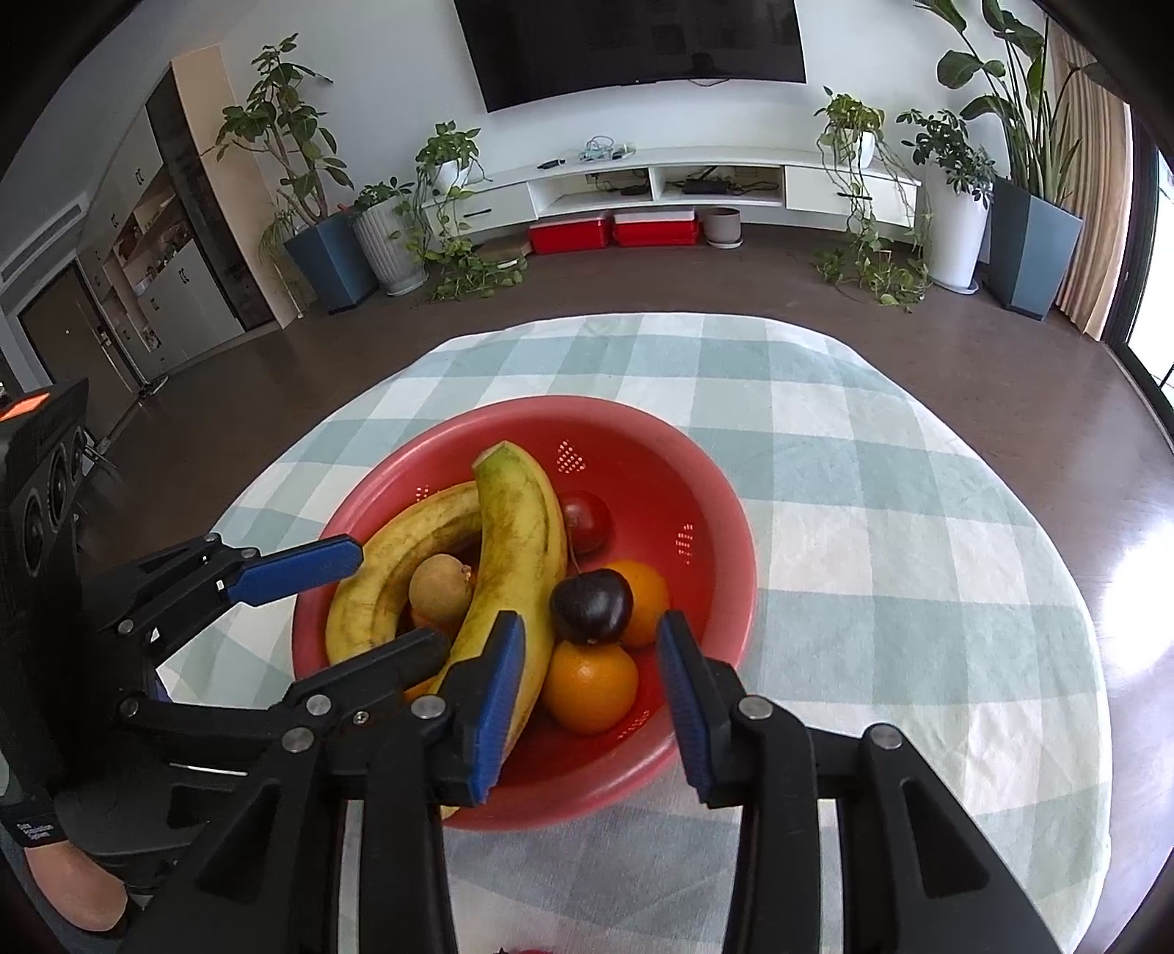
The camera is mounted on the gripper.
### To end up at the tan longan, should the red bowl located at (706, 470) be nudged left or right?
left

### Hey, can you tell me if the dark cherry is narrower than 3.9 centimetres?
Yes.

### The dark cherry located at (592, 606) needs to end up where the tomato located at (588, 522) is; how far left/right, up/down and forward/back should it go by the camera's axes? Use centimetres. Count left and down and forward as positive.
0.1, -2.6, 6.4

